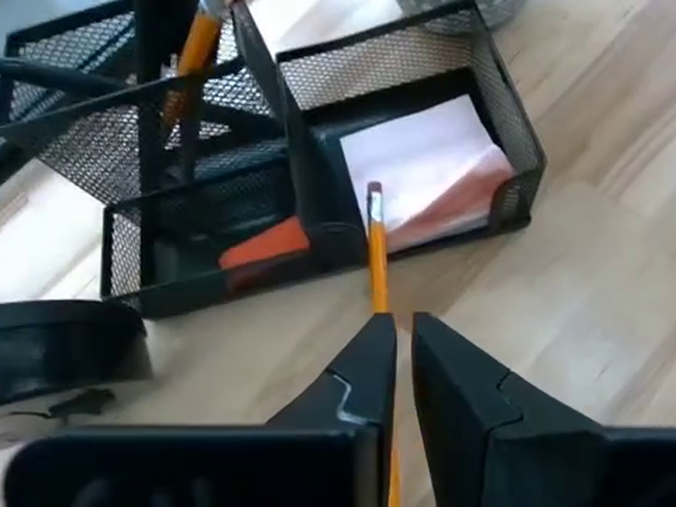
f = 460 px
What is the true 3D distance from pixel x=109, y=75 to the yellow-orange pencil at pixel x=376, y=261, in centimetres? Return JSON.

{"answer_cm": 14.0}

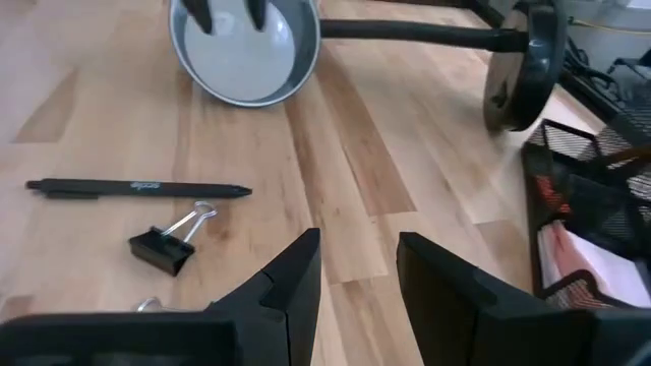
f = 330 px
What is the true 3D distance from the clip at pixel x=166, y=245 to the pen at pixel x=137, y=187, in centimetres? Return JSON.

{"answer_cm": 5.4}

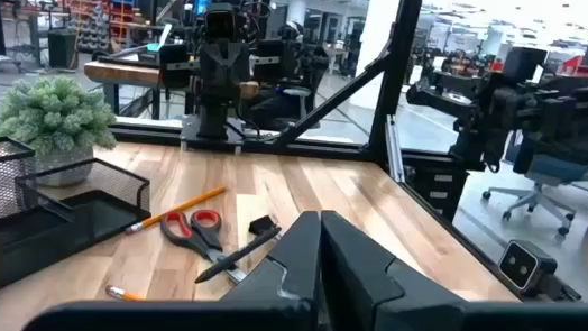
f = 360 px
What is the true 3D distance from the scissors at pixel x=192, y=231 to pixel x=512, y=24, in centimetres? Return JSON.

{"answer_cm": 556.4}

